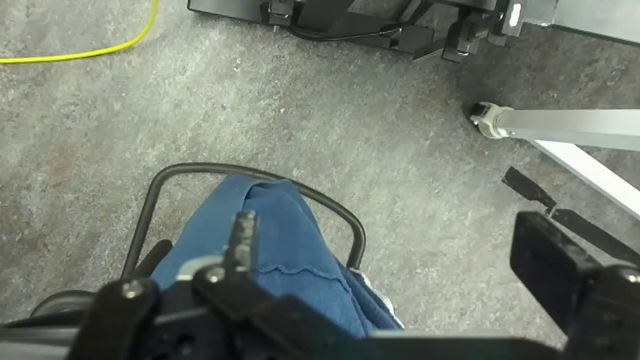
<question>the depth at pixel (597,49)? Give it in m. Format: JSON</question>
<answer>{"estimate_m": 1.35}</answer>
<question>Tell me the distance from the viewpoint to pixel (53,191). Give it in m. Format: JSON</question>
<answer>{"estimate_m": 1.20}</answer>
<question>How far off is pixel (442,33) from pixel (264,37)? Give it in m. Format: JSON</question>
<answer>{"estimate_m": 0.48}</answer>
